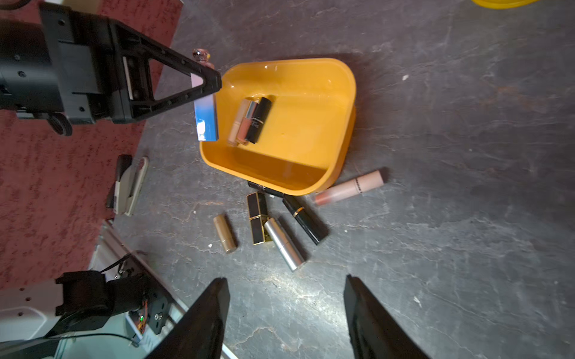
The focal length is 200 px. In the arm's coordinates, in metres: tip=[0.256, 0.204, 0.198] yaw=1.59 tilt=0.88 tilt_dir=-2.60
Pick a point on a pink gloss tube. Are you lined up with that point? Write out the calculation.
Pink gloss tube: at (349, 187)
Where the gripper would land if it went straight down: (362, 256)
Offset right in the picture ~ -0.005 m
Offset up in the picture ~ 0.079 m
Picture right, in the arm's axes = (cos(yaw), sin(yaw)) = (cos(1.59), sin(1.59)) = (-0.019, 1.000)
Picture up, in the arm's axes = (-sin(yaw), cos(yaw)) = (-1.000, -0.019)
Move = offset right * picture right + offset up * picture up = -0.005 * (-0.019, 1.000) + 0.079 * (-1.000, -0.019) = (-0.079, -0.007) m
Target = tip + move = (0.256, 0.204) + (-0.079, -0.007) = (0.177, 0.197) m
Distance to move = sqrt((-0.079)**2 + (-0.007)**2) = 0.079 m
Lined up (within 0.02 m)? 0.079 >= 0.02, so no
